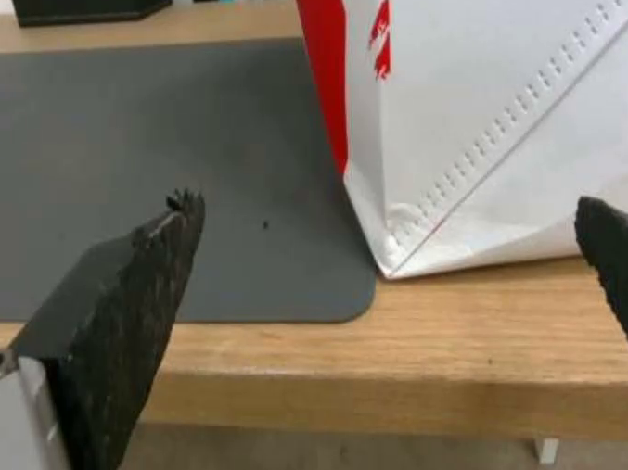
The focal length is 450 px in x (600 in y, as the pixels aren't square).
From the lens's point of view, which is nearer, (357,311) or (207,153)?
(357,311)

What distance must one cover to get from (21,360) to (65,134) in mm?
352

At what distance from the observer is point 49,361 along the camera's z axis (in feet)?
0.261

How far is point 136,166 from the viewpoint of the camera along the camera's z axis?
33.0 centimetres

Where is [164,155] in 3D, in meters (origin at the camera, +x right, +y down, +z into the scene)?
(-0.108, -0.044, 0.338)

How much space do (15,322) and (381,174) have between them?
0.178 meters

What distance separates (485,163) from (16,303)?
0.230m

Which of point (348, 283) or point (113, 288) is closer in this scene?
point (113, 288)

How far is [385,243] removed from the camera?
214mm

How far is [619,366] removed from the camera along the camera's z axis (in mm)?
168

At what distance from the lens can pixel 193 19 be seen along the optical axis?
27.00 inches

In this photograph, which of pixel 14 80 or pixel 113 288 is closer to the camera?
pixel 113 288

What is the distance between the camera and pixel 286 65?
471 mm

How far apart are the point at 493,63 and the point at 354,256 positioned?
98 mm

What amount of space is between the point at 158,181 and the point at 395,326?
0.188 m

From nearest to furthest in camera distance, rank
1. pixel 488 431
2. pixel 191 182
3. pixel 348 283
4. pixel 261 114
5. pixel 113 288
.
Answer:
pixel 113 288, pixel 488 431, pixel 348 283, pixel 191 182, pixel 261 114

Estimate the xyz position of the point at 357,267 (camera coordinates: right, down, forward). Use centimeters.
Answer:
(2.3, 1.2, 22.5)

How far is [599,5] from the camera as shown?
0.160 m

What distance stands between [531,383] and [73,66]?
1.784ft

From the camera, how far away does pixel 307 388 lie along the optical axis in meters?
0.185

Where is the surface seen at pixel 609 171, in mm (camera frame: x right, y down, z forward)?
(130, -21, 184)

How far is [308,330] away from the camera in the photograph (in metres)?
0.200

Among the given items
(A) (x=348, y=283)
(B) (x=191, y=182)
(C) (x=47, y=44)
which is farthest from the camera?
(C) (x=47, y=44)
